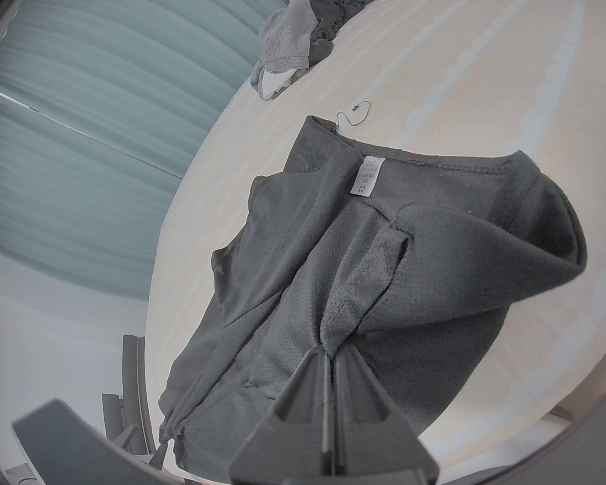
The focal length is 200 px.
From the viewpoint of this photo, the point at (192, 134) is 129.2 centimeters away.
Between the point at (192, 134) and the point at (471, 136), the distance is 169.8 centimeters.
The estimated depth of the point at (223, 94) from the camera is 119.1 centimeters.
The point at (346, 205) and the point at (417, 165) sit about 5.2 centimeters from each other.
